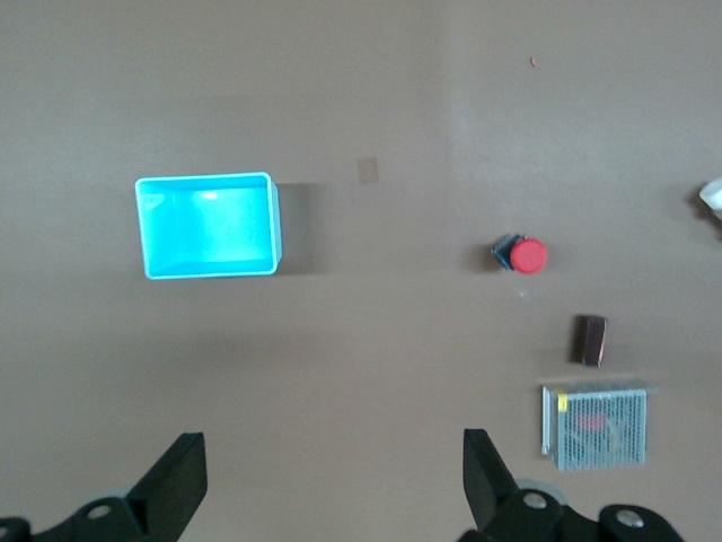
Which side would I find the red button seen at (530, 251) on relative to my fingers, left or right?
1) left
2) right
2) right
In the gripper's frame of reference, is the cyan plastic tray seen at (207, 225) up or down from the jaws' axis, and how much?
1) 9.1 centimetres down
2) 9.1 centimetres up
2) 9.1 centimetres up
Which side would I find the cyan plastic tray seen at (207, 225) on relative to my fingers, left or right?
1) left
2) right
1) left
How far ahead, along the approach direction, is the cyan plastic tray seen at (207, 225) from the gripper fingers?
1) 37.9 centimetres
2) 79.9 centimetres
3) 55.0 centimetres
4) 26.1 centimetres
1) 37.9 centimetres
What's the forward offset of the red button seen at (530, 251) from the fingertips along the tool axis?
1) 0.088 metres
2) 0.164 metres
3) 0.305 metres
3) 0.305 metres
